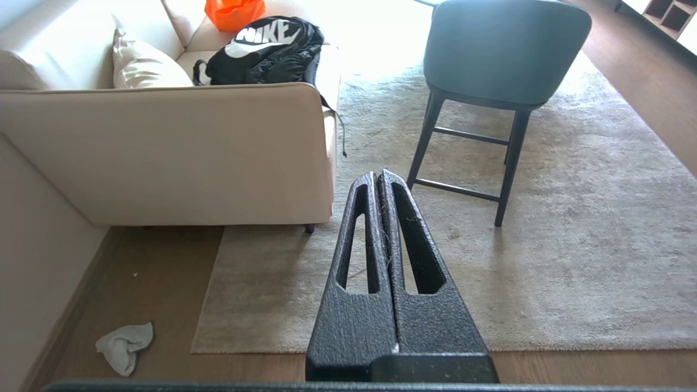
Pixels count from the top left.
What's the camera's distance to the cloth at (122,340)? Give it in inches. Answer in JSON. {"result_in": 41.7}
Is the camera closer to pixel (35,49) than to pixel (650,282)? Answer in JSON. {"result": true}
What's the straight distance from pixel (515,294) over to the cloth at (122,340)? Give it in inches. Answer in JSON. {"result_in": 49.2}
Does the gap between the lens and pixel (515,294) exceed 95 inches? Answer in JSON. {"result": false}
Work out how far pixel (262,177) is from the camera's viewpoint. Give it in inches. Answer in JSON. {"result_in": 40.6}
Which has the larger distance to the camera, pixel (115,359) or pixel (545,19)? Answer in JSON. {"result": "pixel (115,359)"}
